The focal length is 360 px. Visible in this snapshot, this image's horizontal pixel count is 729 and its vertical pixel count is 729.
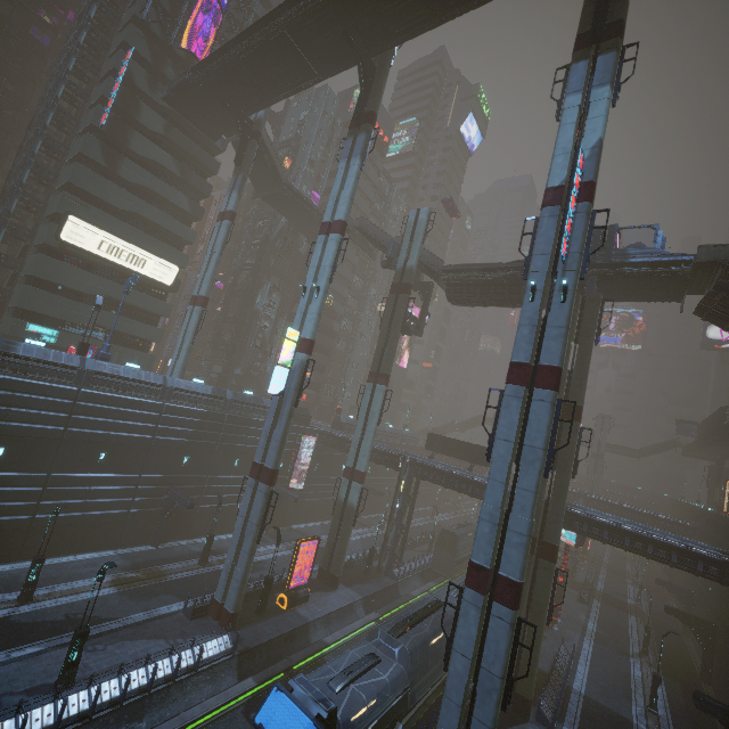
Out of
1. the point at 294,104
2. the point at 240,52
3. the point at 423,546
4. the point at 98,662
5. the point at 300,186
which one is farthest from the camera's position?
the point at 294,104

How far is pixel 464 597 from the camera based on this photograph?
15.6 meters

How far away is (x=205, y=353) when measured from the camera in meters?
54.6

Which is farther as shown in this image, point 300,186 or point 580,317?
point 300,186

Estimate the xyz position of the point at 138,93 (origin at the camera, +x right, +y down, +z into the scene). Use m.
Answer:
(-22.95, -27.46, 37.00)

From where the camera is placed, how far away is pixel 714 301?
23.5 metres

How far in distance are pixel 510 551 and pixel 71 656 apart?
66.3ft

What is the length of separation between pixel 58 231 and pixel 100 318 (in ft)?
26.7

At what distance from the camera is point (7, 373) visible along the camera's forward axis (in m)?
22.9

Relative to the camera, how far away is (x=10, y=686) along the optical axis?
15.9 metres

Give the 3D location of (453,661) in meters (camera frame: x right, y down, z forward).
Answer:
(3.73, 12.38, 15.21)

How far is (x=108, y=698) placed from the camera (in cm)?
1606

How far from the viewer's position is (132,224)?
3828 centimetres

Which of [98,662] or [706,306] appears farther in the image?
[706,306]

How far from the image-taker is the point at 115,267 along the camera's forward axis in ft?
119

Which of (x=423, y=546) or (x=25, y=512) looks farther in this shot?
(x=423, y=546)

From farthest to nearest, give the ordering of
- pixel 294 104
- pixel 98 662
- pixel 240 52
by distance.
pixel 294 104, pixel 240 52, pixel 98 662

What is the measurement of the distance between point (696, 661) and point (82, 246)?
233 ft

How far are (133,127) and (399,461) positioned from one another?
44356mm

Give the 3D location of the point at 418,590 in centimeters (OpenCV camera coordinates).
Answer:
(538, 2249, 3625)

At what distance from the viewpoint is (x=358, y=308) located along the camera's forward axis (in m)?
66.6

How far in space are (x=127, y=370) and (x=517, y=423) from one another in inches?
1119

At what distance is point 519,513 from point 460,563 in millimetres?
31550
